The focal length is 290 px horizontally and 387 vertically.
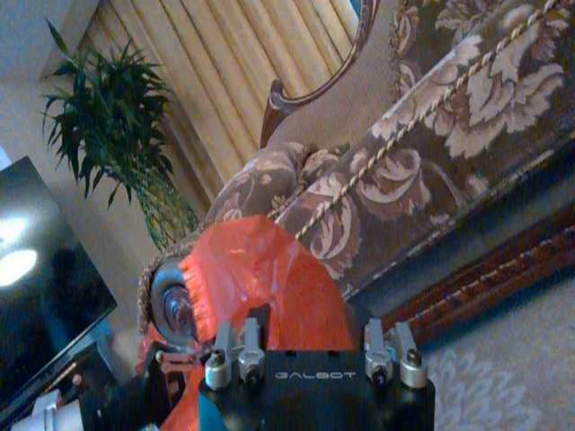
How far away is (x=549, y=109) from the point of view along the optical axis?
0.482m

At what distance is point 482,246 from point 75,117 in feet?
6.915

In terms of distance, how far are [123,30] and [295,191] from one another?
232.7cm

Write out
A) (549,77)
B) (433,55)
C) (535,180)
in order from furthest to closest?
(433,55) > (535,180) > (549,77)

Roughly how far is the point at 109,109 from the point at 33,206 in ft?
2.424

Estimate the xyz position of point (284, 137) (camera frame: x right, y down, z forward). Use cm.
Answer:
(-3.6, -34.6, 161.5)

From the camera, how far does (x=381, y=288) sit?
2.427ft

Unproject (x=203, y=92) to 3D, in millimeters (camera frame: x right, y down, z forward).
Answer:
(-706, -779, 2353)

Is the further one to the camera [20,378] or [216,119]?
[216,119]

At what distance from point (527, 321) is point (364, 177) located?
45.7cm

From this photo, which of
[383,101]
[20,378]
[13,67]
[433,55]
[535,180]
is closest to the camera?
[535,180]

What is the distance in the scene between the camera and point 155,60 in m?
2.394

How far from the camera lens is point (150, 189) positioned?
1907 mm

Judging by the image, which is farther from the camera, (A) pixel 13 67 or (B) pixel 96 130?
(A) pixel 13 67

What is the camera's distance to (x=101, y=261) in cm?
216.1

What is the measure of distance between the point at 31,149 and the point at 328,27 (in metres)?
2.227

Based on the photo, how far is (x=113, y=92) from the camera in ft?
5.806

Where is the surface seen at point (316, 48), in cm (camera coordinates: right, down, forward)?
(18.2, -91.8, 206.7)

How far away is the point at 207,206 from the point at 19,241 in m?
1.260

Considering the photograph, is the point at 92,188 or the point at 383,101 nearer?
the point at 383,101

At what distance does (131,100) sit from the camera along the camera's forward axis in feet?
6.026

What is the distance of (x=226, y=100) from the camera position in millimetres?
2325

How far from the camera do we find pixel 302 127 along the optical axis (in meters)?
1.568
